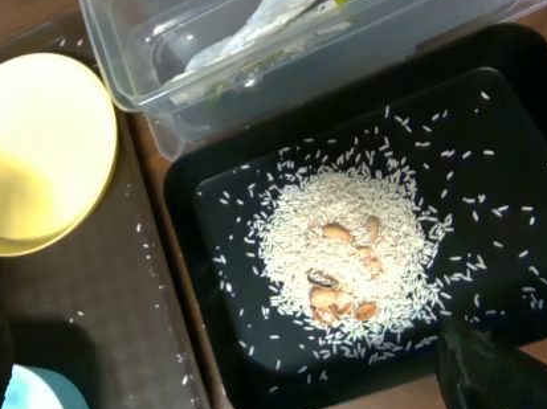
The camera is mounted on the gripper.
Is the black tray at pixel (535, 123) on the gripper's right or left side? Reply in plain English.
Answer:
Right, I think.
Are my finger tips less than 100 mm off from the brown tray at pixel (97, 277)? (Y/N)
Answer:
N.
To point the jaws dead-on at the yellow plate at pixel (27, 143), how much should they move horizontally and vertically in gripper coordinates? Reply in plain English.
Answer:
Move 176 mm left and 47 mm down.
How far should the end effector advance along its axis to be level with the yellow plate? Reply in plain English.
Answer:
Approx. 302 mm.
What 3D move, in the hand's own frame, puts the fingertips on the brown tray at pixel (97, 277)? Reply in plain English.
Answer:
The gripper should go 99 mm left, 132 mm down and 216 mm forward.
